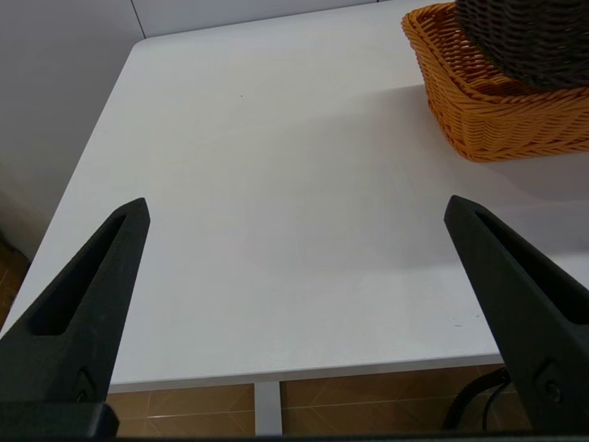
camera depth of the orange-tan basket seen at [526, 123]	13.8 in.
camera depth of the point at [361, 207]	14.5 in.
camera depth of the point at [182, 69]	22.6 in.
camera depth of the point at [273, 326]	11.7 in.
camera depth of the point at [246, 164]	16.6 in.
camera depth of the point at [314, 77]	20.5 in.
